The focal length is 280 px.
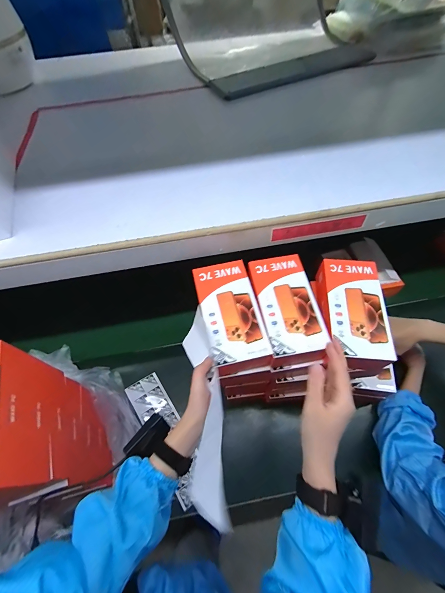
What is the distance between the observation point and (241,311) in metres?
0.459

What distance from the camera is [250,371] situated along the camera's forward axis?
0.467 meters

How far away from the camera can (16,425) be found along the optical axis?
0.366 m

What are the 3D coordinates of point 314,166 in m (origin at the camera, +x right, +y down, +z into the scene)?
(0.185, -0.259, 0.559)

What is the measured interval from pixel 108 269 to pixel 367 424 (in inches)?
27.89

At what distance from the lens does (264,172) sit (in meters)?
0.568

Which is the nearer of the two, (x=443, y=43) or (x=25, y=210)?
(x=25, y=210)

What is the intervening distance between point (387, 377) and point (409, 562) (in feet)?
1.850

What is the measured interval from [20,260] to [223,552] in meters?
1.200

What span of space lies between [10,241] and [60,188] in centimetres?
13.8

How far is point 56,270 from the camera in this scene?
475 mm

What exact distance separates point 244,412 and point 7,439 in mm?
767

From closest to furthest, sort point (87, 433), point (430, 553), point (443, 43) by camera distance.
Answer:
point (87, 433)
point (430, 553)
point (443, 43)

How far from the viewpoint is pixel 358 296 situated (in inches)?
18.51

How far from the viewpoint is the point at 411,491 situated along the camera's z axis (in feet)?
1.724

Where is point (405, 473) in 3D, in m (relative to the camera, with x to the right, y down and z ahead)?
(0.356, 0.345, 0.545)

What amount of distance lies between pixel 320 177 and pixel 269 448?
780 millimetres

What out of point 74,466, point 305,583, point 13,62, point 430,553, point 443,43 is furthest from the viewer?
point 443,43

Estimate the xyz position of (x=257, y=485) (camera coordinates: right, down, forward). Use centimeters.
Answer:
(10.3, 55.5, 82.1)

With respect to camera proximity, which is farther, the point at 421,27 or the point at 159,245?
the point at 421,27

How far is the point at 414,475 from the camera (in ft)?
1.736

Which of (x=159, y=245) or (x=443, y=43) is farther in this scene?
(x=443, y=43)

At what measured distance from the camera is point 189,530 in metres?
0.935
